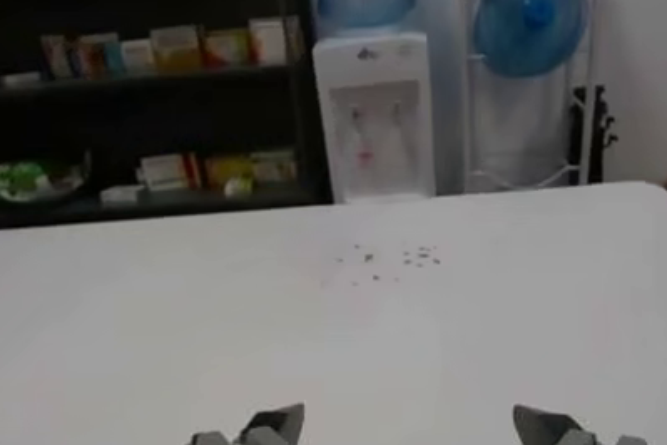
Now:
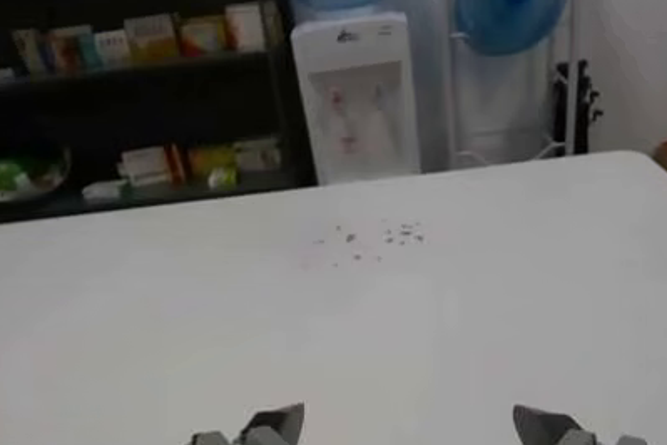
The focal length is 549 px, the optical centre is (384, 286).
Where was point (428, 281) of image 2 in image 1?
[445, 305]
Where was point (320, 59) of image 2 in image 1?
[340, 75]
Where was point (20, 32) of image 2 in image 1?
[49, 38]
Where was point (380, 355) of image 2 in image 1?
[396, 377]
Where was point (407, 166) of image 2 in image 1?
[422, 183]
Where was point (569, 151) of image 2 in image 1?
[583, 175]
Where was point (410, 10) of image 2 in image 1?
[430, 31]
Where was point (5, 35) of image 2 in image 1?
[35, 41]
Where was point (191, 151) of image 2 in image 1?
[208, 160]
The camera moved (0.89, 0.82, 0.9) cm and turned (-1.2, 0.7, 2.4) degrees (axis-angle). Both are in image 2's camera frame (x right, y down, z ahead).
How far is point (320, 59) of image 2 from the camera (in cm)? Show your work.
Same point in image 1: (340, 75)
Lens distortion: small
With the camera's turn undone = (340, 75) rotated by (1.2, -0.7, -2.4) degrees = (324, 64)
Shift in y = 64 − 59 = 5 px, too small to triangulate
Depth ≈ 139.1 cm
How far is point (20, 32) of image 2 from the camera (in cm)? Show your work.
Same point in image 1: (49, 38)
Lens distortion: small
With the camera's turn undone = (49, 38) rotated by (1.2, -0.7, -2.4) degrees = (26, 37)
Shift in x = 26 − 20 = 6 px, too small to triangulate
Depth ≈ 167.9 cm
